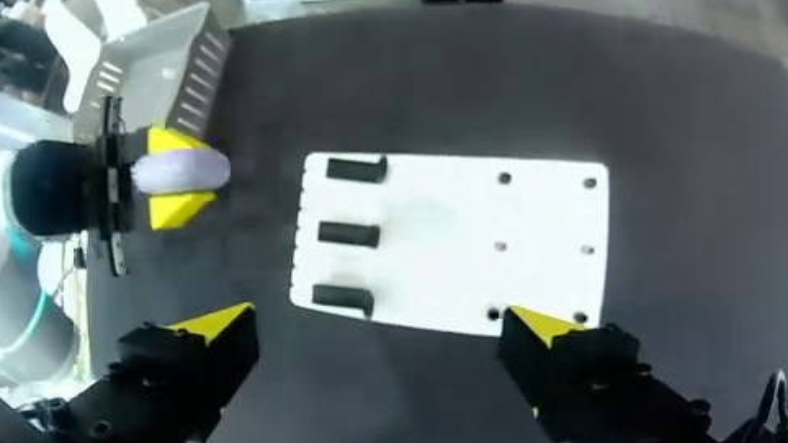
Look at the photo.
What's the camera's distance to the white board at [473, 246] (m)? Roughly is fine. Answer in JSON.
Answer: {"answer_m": 0.29}
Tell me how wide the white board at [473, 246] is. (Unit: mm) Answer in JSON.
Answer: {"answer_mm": 157}
